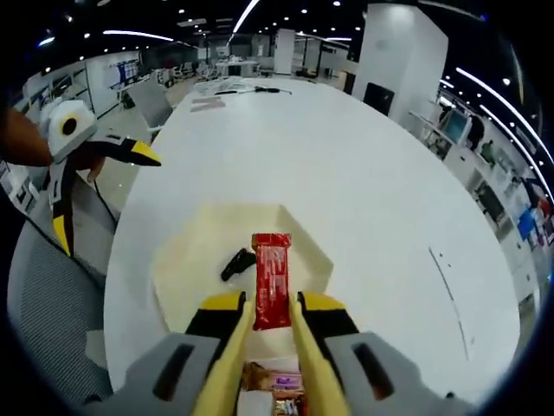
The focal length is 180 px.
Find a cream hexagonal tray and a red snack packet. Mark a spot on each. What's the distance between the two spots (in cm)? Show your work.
Cream hexagonal tray: at (195, 260), depth ~ 22.0 cm
Red snack packet: at (270, 276), depth ~ 14.3 cm
Offset in the image plane ~ 10.1 cm
Depth offset = 22.0 - 14.3 = 7.7 cm
Total distance = sqrt(offset in the image plane**2 + depth offset**2) = sqrt(10.1**2 + 7.7**2) = 12.7 cm
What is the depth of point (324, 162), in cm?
40.0
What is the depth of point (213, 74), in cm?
423.5
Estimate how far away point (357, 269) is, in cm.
23.4
